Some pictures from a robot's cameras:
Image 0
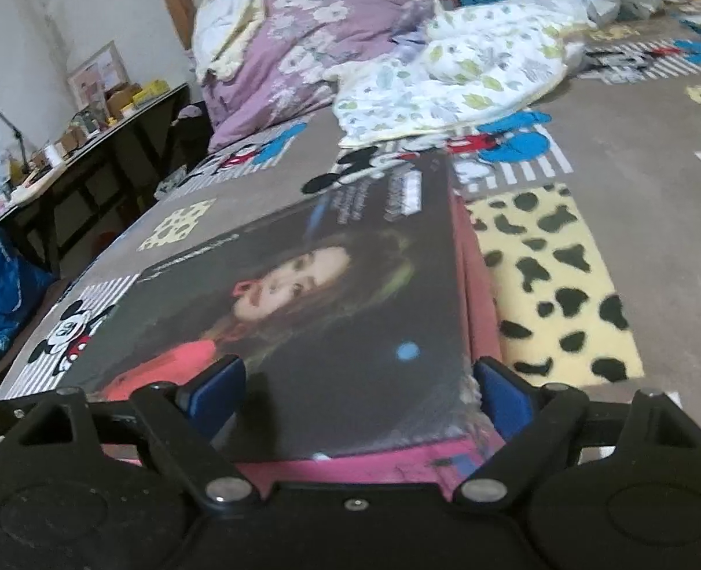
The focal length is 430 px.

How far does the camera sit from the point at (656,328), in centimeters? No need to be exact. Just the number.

25

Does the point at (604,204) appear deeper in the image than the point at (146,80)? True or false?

false

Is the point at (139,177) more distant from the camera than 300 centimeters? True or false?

false

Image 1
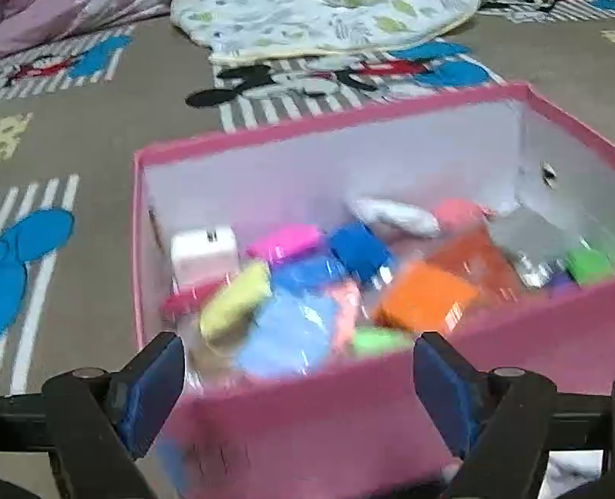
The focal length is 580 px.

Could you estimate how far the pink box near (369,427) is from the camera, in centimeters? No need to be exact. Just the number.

23

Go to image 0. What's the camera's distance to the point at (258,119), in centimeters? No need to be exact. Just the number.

110

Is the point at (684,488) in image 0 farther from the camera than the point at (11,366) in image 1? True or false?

false

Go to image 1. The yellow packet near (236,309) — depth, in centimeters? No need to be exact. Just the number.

30

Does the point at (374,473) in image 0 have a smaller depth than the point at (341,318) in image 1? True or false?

true

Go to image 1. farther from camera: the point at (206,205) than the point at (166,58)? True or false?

false

